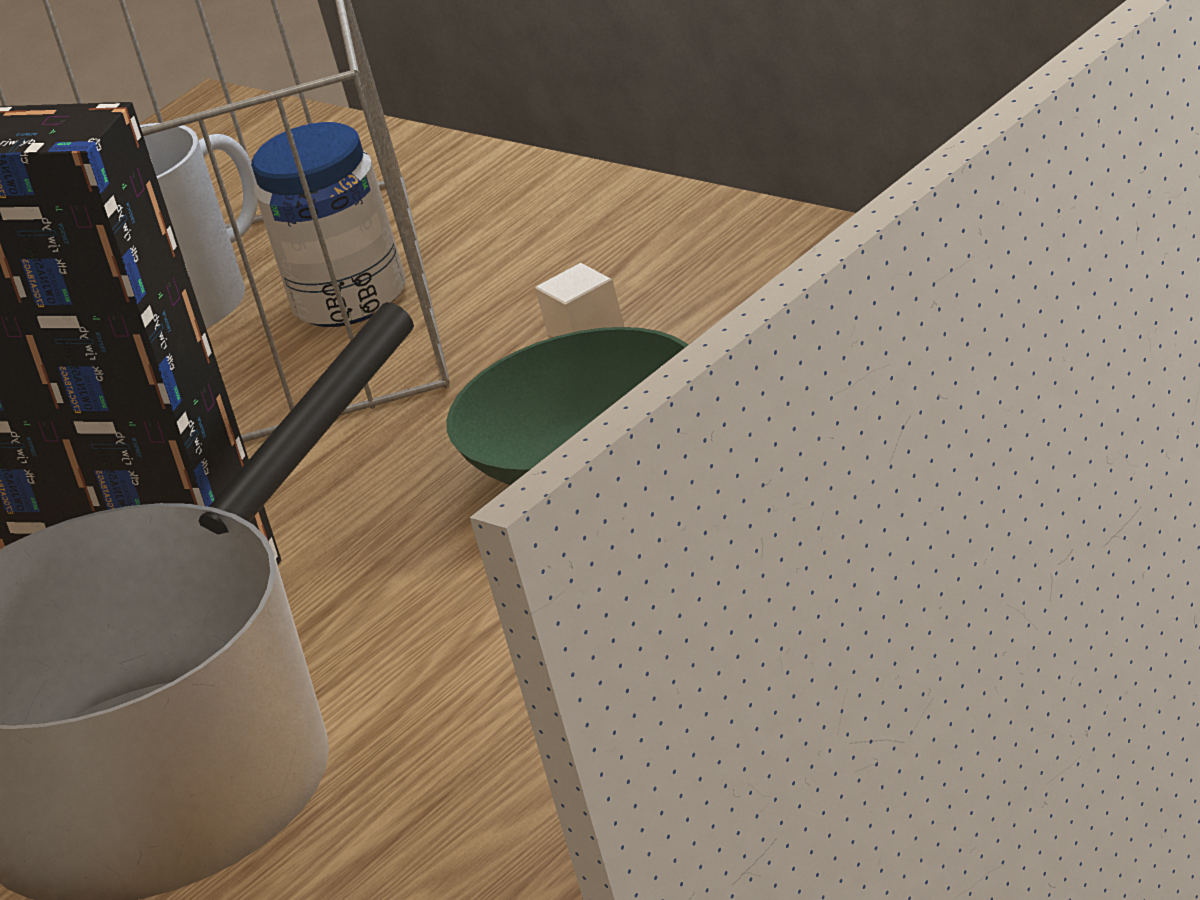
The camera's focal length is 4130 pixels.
What's the front-to-back distance from point x=522, y=672 to the cube @ x=578, y=301, relative to the camera, in metres? No need to be exact. Return JSON. Answer: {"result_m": 0.8}
Let me know the depth of point x=133, y=209. Give it in metres. No need to be exact. Return JSON. Answer: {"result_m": 2.2}
Between the pot @ x=135, y=633 and the cube @ x=578, y=301, what's the distance, in metres? No need to be exact. Return JSON. Answer: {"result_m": 0.4}
Checking: how far is the pot @ x=135, y=633 from my camera right now, in metres? No need to be exact. Return JSON. Answer: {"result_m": 2.2}
Which one is more in the foreground, the jar @ x=339, y=220 or point x=352, y=105? Return JSON. Answer: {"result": "jar @ x=339, y=220"}
How much larger is the depth of point x=436, y=225 than that of point x=628, y=697, in metres? No need to be exact. Return JSON. Answer: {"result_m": 1.0}
From where this photo was taken, how far away is point x=667, y=353, in metres? No need to be exact. Return JSON. Answer: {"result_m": 2.4}
I'm wondering how far point x=628, y=697 is from the jar @ x=339, y=220. Give it in metres. No need to be exact. Return JSON. Answer: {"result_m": 0.9}
